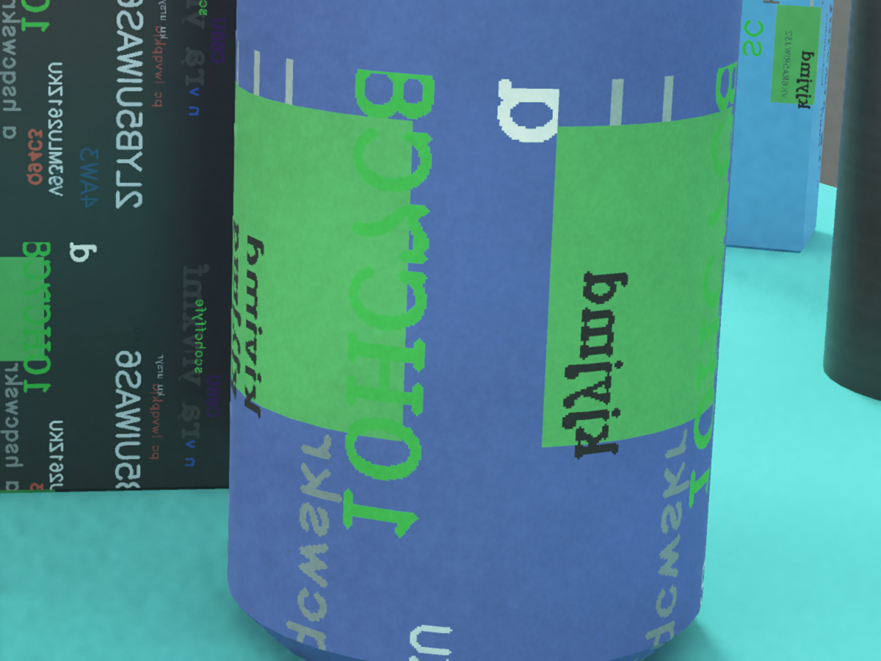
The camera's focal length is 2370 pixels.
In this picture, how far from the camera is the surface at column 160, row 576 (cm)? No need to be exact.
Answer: 38 cm
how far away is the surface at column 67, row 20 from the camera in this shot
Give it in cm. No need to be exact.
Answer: 40 cm
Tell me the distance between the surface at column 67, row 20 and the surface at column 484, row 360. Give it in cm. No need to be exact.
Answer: 12 cm
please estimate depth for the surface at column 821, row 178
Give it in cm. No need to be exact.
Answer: 208 cm
